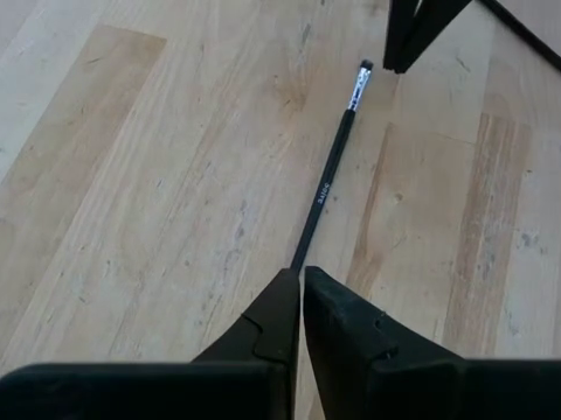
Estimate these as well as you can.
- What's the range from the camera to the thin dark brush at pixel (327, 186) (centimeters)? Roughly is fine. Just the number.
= 19
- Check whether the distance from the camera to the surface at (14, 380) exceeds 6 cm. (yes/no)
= no
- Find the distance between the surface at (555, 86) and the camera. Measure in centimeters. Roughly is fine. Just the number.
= 22
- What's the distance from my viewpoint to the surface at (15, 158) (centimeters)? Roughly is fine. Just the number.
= 20
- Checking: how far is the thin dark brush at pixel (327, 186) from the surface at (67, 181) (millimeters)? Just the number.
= 137
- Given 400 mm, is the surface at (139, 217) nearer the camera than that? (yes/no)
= yes
